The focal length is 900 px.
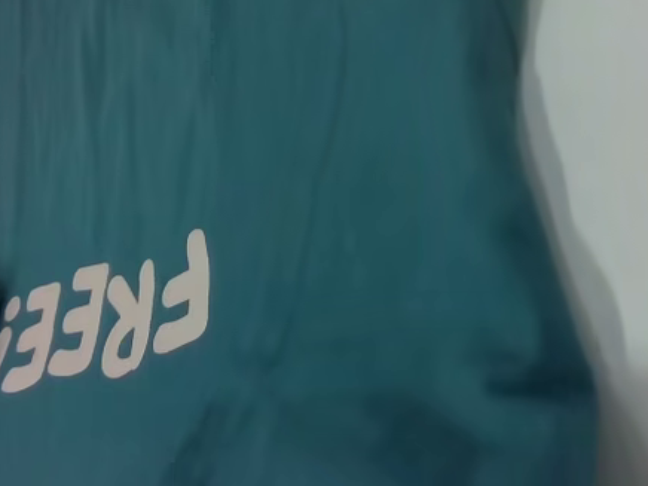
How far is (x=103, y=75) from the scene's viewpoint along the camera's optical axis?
0.443m

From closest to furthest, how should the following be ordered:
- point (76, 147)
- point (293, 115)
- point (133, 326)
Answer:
point (293, 115), point (133, 326), point (76, 147)

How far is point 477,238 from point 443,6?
0.247 ft

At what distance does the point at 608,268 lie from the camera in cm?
23.8

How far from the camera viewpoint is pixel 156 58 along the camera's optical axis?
1.339 feet

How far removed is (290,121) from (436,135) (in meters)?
0.070

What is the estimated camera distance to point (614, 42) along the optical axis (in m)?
0.245

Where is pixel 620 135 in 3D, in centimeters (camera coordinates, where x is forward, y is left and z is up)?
(24.0, -7.8, 2.8)

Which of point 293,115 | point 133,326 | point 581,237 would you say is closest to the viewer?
point 581,237

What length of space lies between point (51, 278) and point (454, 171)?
0.255m

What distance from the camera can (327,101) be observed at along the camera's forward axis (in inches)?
12.54

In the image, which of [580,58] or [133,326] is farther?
[133,326]

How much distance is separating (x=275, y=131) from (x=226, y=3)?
2.70 inches

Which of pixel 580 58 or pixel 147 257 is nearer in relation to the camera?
pixel 580 58

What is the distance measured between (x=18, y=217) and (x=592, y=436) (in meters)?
0.356

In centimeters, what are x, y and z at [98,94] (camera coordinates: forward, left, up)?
(44.3, 11.0, 7.3)

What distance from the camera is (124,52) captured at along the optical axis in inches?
16.98

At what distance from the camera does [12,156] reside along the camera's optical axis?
1.666 feet

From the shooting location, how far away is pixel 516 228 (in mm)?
258

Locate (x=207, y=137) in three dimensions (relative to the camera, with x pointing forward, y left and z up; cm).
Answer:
(37.0, 4.8, 4.3)

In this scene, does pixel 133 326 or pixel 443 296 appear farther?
pixel 133 326

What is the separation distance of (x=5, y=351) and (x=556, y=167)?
0.330 metres

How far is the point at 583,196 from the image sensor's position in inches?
9.66
